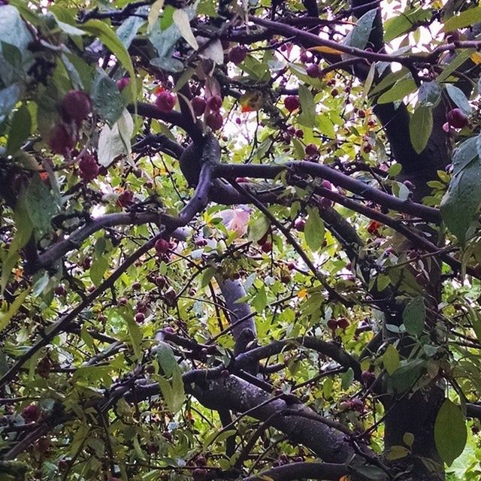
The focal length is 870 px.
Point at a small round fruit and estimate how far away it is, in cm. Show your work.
Location: (76, 106)
Opposite edges: (76, 122), (77, 90)
Size in the image = √((77 − 76)² + (122 − 90)²) = 32 px
Real size ≈ 2.3 cm
Depth = focal length × real size ÷ size in the image = 870 × 2.3 ÷ 32 = 62.5 cm
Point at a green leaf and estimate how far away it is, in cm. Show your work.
Location: (112, 46)
Opposite edges: (92, 19), (136, 95)
Size in the image = √((136 − 92)² + (95 − 19)²) = 88 px
Real size ≈ 5.9 cm
Depth = focal length × real size ÷ size in the image = 870 × 5.9 ÷ 88 = 58.3 cm
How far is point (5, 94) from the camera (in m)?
0.557
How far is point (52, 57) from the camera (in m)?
0.582
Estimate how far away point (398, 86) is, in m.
0.900
